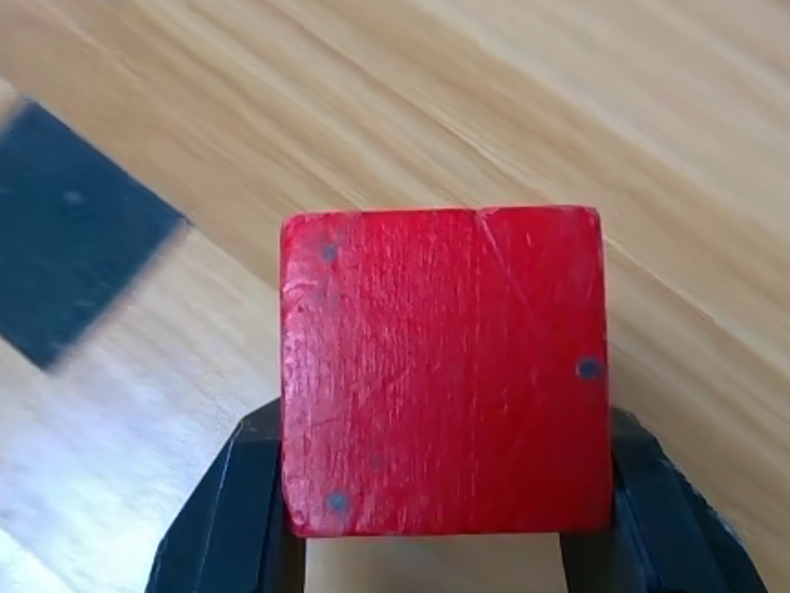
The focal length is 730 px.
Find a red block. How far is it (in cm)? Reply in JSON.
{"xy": [445, 398], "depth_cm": 9.2}
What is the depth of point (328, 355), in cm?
9.3
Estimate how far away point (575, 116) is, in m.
0.179
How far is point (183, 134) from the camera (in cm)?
17.8
